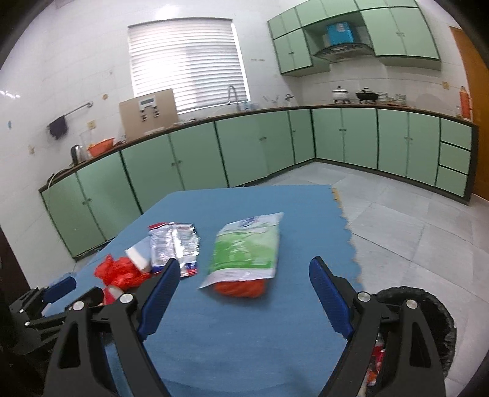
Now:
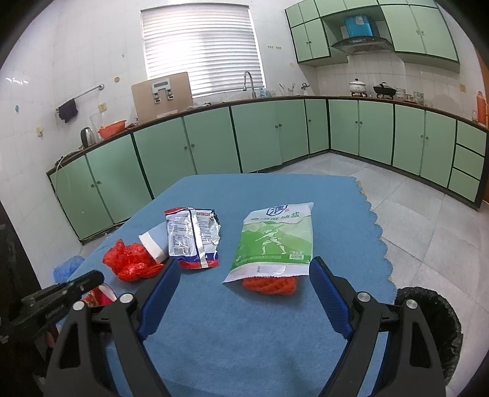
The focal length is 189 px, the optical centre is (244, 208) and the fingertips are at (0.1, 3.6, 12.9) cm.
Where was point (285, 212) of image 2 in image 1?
[255, 223]
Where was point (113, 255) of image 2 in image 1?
[104, 267]
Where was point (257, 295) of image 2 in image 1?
[225, 298]
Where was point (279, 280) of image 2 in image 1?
[244, 283]
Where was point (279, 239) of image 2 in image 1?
[247, 247]
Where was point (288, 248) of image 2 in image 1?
[254, 255]
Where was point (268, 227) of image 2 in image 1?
[238, 237]
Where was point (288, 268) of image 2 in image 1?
[253, 272]
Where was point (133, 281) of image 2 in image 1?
[122, 289]
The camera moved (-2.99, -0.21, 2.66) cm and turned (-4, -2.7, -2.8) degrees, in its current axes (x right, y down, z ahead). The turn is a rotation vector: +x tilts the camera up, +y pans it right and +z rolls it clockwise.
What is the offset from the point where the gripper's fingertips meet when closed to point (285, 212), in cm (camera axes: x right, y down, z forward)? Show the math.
Same point in image 1: (255, 223)
Lens distortion: small
Without the rotation = (255, 223) rotated by (4, 2.7, 2.8) degrees = (263, 211)
Shift in x = 263 − 285 = -22 px
Pixels from centre = 263 − 244 = 19 px
Depth = (focal length × move right − pixels from centre × move ahead) / shift = (189 × (-2.99) − 19 × 2.66) / (-22) = (-565.11 − 50.54) / (-22) = -615.65 / (-22) = 28.0 cm
Right of the camera = (x − centre x) × depth / focal length = (285 − 244) × 28.0 / 189 = 6.1 cm
Down from the camera = (y − centre y) × depth / focal length = (212 − 208) × 28.0 / 189 = 0.6 cm
From the fingertips = (right, down, depth) − fingertips = (6.1, 0.6, 28.0) − (0.1, 3.6, 12.9) = (6.0, -3.0, 15.1) cm
Between the fingers? no
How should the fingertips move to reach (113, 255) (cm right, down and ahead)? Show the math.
Same point in image 1: (104, 267)
Lens distortion: too large to triangulate
Depth ≈ 22.9 cm
Right of the camera ≈ -19.9 cm
Down from the camera ≈ 7.1 cm
From the fingertips = (right, down, depth) − fingertips = (-19.9, 7.1, 22.9) − (0.1, 3.6, 12.9) = (-20.0, 3.5, 10.0) cm
Between the fingers? no
